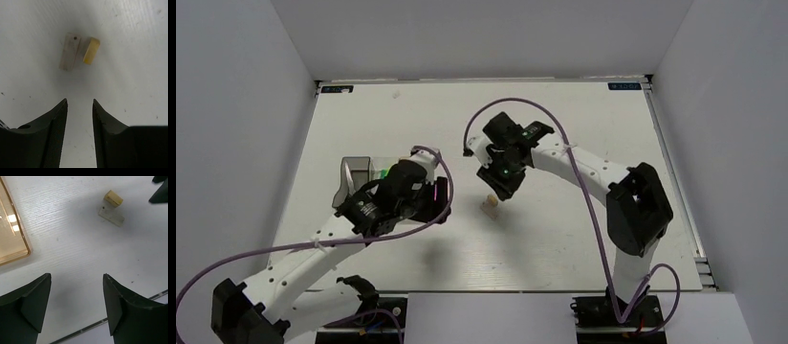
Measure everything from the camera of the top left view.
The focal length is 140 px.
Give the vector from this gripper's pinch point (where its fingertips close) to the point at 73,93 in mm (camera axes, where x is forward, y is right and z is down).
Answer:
(95, -15, -2)

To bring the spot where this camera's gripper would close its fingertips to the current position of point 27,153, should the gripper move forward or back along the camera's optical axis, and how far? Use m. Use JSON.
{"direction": "back", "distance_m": 0.093}

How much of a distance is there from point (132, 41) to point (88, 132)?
7.86 inches

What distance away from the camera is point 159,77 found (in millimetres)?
214

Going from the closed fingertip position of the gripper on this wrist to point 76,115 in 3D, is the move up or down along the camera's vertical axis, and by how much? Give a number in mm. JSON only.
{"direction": "down", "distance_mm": 43}

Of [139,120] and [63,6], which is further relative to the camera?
[139,120]

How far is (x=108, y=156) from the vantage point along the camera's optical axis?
6.3cm

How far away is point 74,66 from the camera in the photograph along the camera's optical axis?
8.58 inches

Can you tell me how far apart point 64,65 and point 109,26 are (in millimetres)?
83

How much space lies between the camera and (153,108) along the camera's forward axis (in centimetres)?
24.4

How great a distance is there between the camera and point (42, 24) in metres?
0.192

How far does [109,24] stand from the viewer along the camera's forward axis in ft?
0.600

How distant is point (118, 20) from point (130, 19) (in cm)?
1.5

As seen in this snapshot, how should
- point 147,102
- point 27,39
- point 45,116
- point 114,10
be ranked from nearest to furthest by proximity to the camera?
point 45,116 → point 114,10 → point 27,39 → point 147,102

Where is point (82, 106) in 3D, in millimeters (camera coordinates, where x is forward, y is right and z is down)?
(256, -2, 42)

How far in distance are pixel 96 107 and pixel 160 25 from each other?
146 millimetres

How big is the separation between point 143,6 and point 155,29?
0.113 ft

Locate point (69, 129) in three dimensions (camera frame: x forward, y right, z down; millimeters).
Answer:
(290, -32, 96)

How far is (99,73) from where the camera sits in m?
0.220

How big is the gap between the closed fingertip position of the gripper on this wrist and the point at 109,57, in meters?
0.092

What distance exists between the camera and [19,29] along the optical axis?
198mm

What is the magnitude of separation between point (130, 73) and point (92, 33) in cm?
8.5

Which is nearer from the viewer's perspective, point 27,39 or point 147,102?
point 27,39

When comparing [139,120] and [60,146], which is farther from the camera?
[139,120]

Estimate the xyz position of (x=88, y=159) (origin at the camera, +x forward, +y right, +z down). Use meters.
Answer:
(0.339, 0.012, 0.190)

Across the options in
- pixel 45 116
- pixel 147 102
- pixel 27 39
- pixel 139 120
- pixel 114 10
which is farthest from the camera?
pixel 139 120

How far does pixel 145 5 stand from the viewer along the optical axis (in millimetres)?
169
